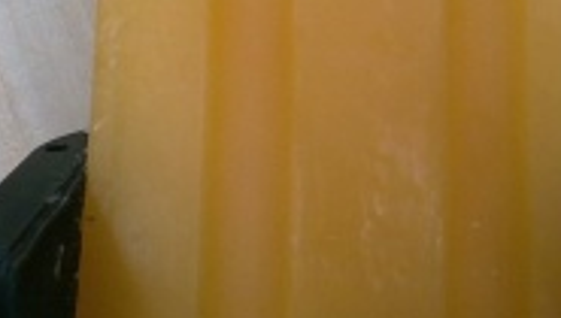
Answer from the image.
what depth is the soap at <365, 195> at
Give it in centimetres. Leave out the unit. 7.8
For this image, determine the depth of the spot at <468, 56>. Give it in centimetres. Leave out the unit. 8.0
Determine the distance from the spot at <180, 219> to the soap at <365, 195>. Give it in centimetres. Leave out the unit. 2.2
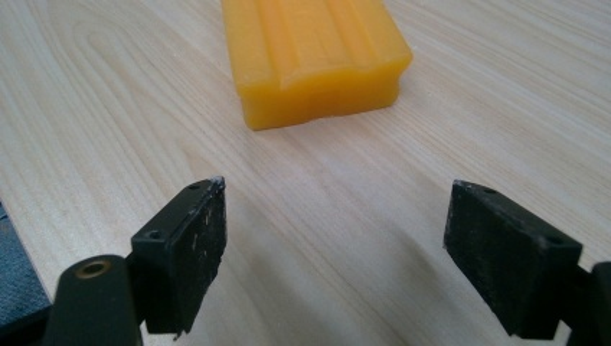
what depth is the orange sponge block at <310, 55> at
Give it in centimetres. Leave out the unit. 12.3
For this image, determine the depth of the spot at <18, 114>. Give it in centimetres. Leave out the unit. 14.9
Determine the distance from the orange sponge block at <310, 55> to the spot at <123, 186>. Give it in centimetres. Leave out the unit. 9.4
